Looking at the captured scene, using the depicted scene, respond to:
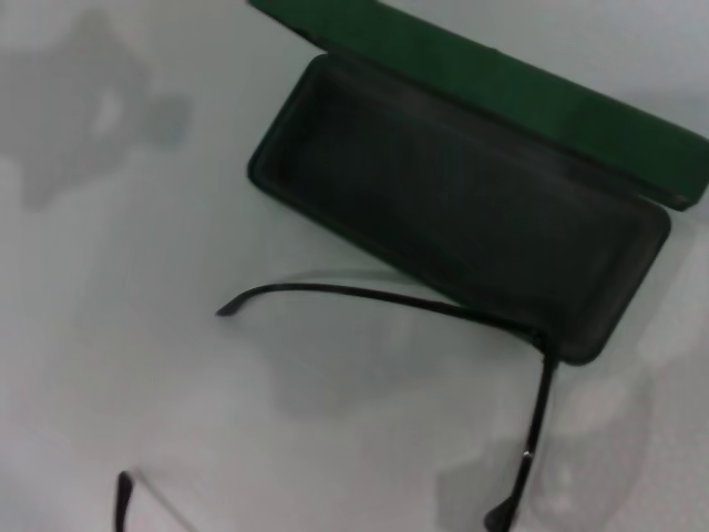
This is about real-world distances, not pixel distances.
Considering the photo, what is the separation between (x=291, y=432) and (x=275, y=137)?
0.13 m

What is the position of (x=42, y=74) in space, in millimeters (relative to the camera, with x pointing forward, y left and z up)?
(355, 167, 101)

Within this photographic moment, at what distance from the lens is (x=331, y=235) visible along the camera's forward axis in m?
0.29

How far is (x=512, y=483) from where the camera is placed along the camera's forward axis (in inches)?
9.96

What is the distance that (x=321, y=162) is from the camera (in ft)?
0.95

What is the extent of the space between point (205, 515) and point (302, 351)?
0.08m

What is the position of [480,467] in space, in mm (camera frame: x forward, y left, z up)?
(257, -45, -76)

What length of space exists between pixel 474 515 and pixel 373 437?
0.05 metres

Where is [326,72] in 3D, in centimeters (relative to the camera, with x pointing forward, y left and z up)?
(29.9, 1.6, 8.7)

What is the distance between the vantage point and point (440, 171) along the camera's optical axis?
0.905ft

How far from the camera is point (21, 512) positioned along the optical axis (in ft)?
0.98

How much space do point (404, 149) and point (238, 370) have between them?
11.8 cm

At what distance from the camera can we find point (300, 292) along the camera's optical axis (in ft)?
0.94

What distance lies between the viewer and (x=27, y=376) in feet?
1.02

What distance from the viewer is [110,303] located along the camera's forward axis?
1.016ft

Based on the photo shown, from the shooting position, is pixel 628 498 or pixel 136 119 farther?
pixel 136 119

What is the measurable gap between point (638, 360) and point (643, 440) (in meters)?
0.03

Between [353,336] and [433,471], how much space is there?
0.06m

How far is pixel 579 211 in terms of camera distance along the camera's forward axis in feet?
0.85
